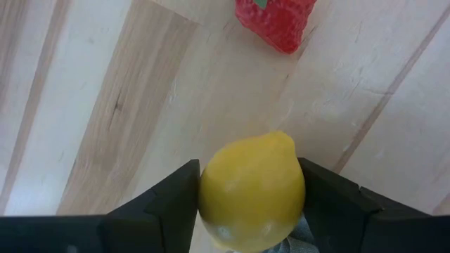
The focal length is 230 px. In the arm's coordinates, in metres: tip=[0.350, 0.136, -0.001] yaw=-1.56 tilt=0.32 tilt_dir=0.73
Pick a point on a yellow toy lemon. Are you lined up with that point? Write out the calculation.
Yellow toy lemon: pixel (252, 190)
Spot straight below the gripper: (248, 166)
Error right in the picture ≈ 0.004 m
Error up in the picture ≈ 0.000 m
Picture right, in the arm's axes = (cos(yaw), sin(yaw)) = (cos(-1.56), sin(-1.56)) = (0.011, -1.000)
Picture up, in the arm's axes = (-sin(yaw), cos(yaw)) = (1.000, 0.011)
Move = error right × picture right + error up × picture up = 0.004 × (0.011, -1.000) + 0.000 × (1.000, 0.011) = (0.000, -0.004) m
Goal = tip + move = (0.350, 0.136) + (0.000, -0.004) = (0.350, 0.132) m
Length of the move = √(0.000² + (-0.004)²) = 0.004 m
Lined up (within 0.02 m)? 0.004 < 0.02, so yes
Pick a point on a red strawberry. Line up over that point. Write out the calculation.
Red strawberry: pixel (275, 21)
Spot straight below the gripper: (248, 166)
Error right in the picture ≈ 0.011 m
Error up in the picture ≈ 0.062 m
Picture right, in the arm's axes = (cos(yaw), sin(yaw)) = (cos(-1.56), sin(-1.56)) = (0.011, -1.000)
Picture up, in the arm's axes = (-sin(yaw), cos(yaw)) = (1.000, 0.011)
Move = error right × picture right + error up × picture up = 0.011 × (0.011, -1.000) + 0.062 × (1.000, 0.011) = (0.062, -0.010) m
Goal = tip + move = (0.350, 0.136) + (0.062, -0.010) = (0.412, 0.126) m
Length of the move = √(0.062² + (-0.010)²) = 0.063 m
Already lined up (within 0.02 m)? 0.063 ≥ 0.02, so no
